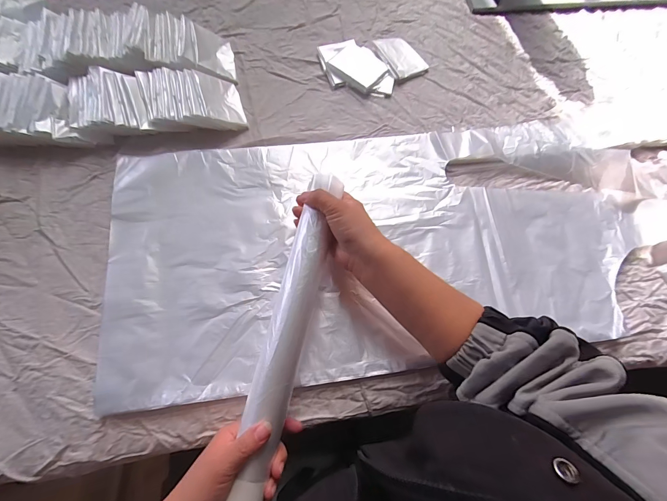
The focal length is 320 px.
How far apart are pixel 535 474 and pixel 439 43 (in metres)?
0.617

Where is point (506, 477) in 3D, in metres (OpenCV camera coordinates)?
(0.082, 0.108, 0.152)

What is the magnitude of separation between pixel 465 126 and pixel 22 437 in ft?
2.158

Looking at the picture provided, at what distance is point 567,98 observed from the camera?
1.702 ft

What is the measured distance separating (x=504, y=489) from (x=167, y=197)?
0.434 metres

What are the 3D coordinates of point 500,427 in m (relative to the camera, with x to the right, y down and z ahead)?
(0.089, 0.094, 0.170)

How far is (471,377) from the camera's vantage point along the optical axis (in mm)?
271

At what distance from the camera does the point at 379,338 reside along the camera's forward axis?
0.373 meters

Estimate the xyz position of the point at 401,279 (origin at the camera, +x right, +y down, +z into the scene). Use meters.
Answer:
(0.067, 0.029, 0.315)

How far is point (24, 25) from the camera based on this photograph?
0.451 metres

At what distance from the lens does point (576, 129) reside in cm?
47.6

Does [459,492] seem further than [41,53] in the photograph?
No

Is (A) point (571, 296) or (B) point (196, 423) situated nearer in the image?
(B) point (196, 423)

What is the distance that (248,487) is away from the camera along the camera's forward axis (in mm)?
279

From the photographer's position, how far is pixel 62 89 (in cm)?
42.7

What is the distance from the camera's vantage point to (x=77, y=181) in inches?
16.46

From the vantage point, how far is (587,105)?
512mm

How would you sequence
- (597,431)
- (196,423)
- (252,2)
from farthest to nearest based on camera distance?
(252,2), (196,423), (597,431)

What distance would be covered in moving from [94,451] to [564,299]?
550 millimetres

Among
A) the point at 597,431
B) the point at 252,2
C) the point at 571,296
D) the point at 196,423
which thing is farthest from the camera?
the point at 252,2

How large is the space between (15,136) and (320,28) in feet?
1.520

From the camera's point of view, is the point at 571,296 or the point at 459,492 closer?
the point at 459,492

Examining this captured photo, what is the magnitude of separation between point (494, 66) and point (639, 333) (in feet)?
1.467
